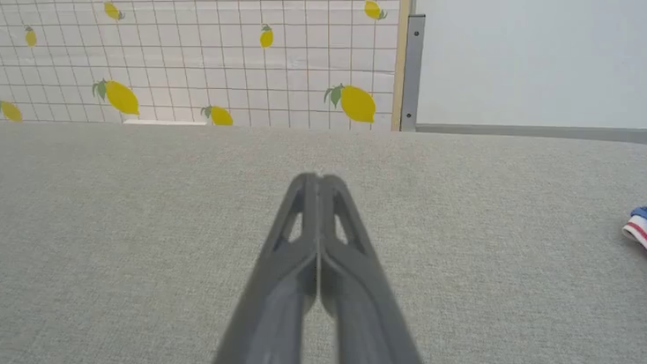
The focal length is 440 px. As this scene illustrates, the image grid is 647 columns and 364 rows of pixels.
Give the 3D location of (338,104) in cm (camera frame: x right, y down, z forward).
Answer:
(3.6, -18.1, 100.9)

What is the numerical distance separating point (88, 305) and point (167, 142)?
23.5 centimetres

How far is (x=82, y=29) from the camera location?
978 mm

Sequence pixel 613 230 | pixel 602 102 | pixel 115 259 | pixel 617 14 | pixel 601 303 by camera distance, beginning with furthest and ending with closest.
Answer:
1. pixel 602 102
2. pixel 617 14
3. pixel 613 230
4. pixel 115 259
5. pixel 601 303

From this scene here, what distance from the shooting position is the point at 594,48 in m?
1.024

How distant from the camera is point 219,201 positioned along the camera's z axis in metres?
0.368

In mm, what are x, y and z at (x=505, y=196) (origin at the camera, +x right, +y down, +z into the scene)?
(154, 12, 378)

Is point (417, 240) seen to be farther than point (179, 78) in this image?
No

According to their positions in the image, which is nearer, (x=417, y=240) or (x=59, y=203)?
(x=417, y=240)

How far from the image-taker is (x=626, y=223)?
353 mm

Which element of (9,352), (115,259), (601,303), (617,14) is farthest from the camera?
(617,14)

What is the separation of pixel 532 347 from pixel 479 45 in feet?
3.060

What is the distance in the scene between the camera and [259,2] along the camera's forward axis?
2.970 ft

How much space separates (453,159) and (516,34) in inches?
29.34

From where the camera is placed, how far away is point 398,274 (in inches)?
11.76

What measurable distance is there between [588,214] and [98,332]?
1.202ft

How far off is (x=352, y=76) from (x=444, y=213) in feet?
2.195

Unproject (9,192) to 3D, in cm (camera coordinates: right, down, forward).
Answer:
(-28.3, 1.0, 38.1)

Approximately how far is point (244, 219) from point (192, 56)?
752 millimetres

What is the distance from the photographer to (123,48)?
3.260 ft

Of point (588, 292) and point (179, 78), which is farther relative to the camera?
point (179, 78)

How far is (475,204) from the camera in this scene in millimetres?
367

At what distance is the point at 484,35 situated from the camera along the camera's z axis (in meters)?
1.031
